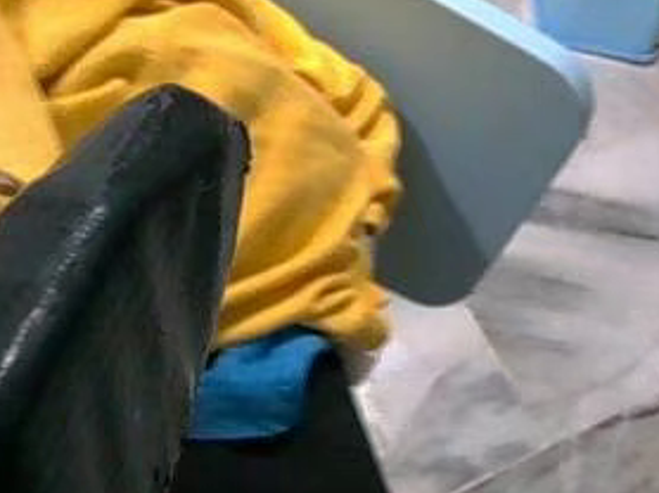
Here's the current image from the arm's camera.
The spot at pixel (532, 145) and the spot at pixel (617, 347): which one is nearer to the camera? Answer in JSON.
=> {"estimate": "spot at pixel (532, 145)"}
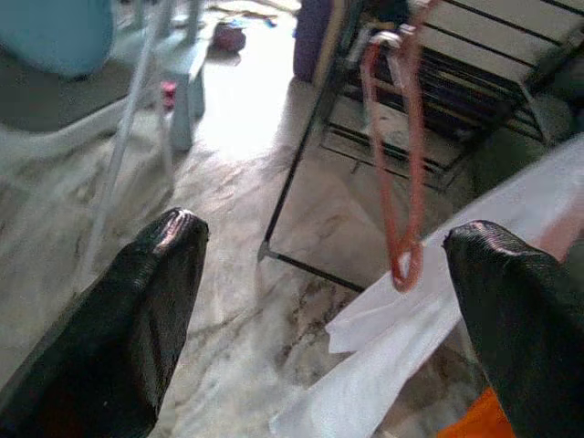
The spot at pixel (152, 243) and the spot at pixel (249, 423): which one is nearer to the camera? Answer in JSON.
=> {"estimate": "spot at pixel (152, 243)"}
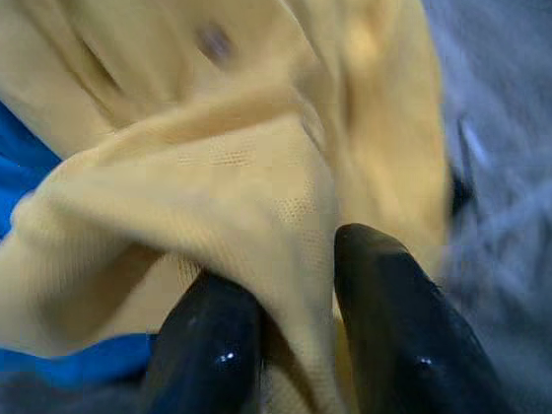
The spot at pixel (203, 216) and the spot at pixel (134, 130): which one is nearer to the camera? Answer in JSON.
=> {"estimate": "spot at pixel (203, 216)"}
